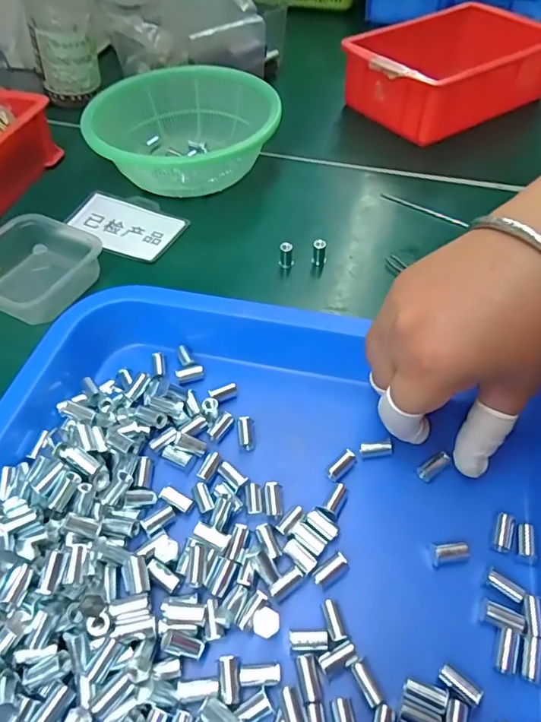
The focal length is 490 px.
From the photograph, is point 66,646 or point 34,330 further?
point 34,330

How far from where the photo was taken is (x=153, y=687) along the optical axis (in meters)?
0.20

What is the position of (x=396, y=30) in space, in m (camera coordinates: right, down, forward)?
(0.137, -0.361, 0.540)

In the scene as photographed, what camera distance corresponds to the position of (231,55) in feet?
1.73

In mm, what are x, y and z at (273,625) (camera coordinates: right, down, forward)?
(1, 111, 207)

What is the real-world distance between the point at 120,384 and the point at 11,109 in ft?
1.04

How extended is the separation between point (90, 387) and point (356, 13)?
2.430 ft

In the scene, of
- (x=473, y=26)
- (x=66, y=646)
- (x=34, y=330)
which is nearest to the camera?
(x=66, y=646)

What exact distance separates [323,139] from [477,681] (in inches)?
18.40

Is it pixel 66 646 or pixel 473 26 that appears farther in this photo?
pixel 473 26

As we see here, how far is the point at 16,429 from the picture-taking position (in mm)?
267

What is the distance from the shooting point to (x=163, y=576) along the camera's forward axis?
0.23m

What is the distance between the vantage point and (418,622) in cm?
21.9

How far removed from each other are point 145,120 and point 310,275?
0.807 feet

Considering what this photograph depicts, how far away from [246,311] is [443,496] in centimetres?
15.1

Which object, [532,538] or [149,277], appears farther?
[149,277]

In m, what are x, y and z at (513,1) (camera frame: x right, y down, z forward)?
(0.310, -0.458, 0.630)

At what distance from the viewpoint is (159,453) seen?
0.27 m

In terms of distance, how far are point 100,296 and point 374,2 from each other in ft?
2.07

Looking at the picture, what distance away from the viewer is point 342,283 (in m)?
0.36

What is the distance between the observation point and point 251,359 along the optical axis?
31.2 centimetres

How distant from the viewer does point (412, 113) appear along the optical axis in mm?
462

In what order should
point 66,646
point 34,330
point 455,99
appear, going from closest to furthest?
point 66,646
point 34,330
point 455,99
